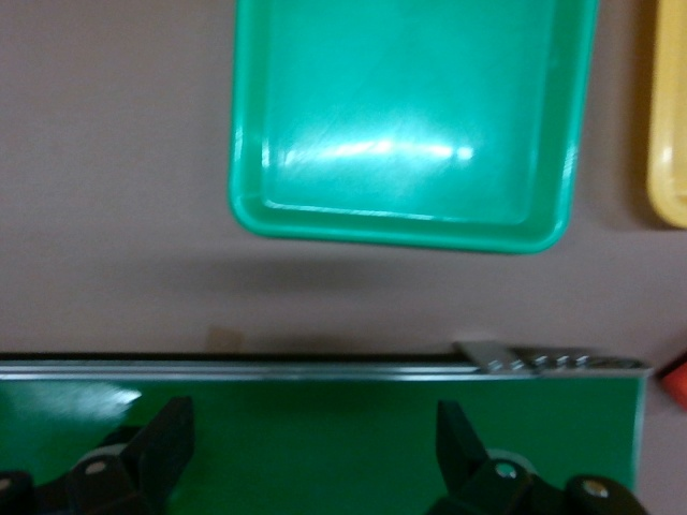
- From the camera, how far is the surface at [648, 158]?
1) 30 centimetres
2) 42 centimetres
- 1
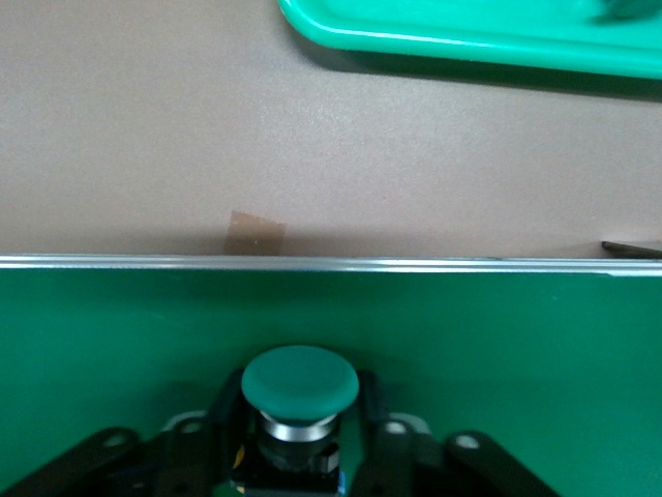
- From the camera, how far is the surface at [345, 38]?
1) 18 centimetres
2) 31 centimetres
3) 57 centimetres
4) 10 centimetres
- 1
